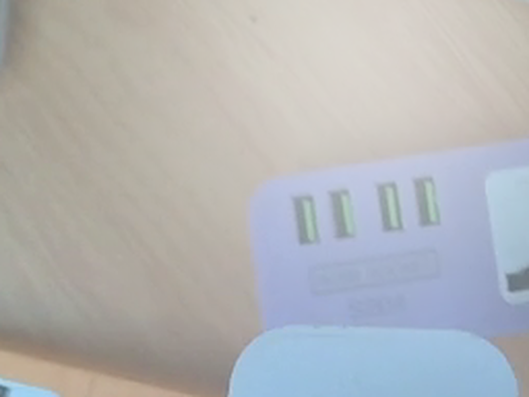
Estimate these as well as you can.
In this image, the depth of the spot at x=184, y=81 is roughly twenty-six centimetres.
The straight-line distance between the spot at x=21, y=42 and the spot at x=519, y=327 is seventeen centimetres.
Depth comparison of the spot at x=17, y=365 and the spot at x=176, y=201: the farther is the spot at x=176, y=201.
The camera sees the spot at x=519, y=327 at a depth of nineteen centimetres.
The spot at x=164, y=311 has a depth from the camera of twenty-four centimetres.
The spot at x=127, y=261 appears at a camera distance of twenty-five centimetres.
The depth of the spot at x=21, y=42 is twenty-seven centimetres.
